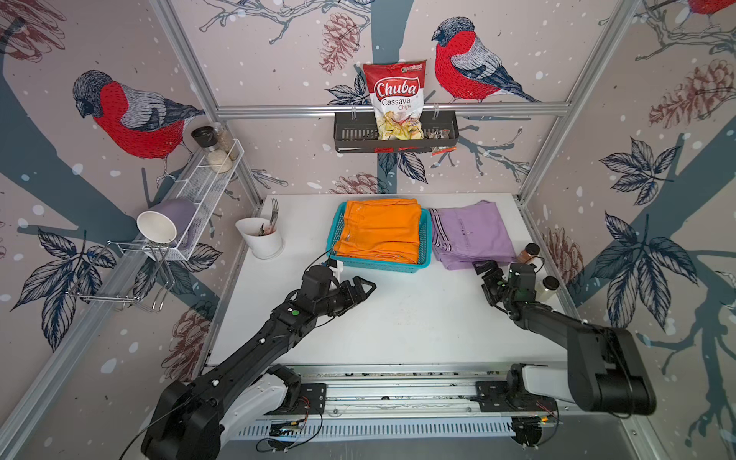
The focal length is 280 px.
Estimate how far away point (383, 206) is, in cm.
102.8
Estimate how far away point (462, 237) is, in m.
1.056
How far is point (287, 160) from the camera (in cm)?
113.8
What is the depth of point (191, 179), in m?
0.798
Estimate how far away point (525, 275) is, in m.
0.705
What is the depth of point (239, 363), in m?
0.475
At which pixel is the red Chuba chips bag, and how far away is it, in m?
(399, 110), 0.851 m
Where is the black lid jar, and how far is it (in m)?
(207, 142), 0.795 m
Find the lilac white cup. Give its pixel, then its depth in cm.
(165, 224), 61.9 cm
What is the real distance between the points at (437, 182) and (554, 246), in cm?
52.1
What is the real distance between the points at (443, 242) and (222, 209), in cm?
82.3
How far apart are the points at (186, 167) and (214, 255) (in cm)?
31.6
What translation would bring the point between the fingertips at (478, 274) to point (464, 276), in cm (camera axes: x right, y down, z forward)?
-2.7, 2.2, 7.0
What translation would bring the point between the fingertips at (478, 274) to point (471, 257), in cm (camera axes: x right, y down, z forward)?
0.9, -4.2, 9.8
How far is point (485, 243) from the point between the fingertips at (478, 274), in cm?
16.1
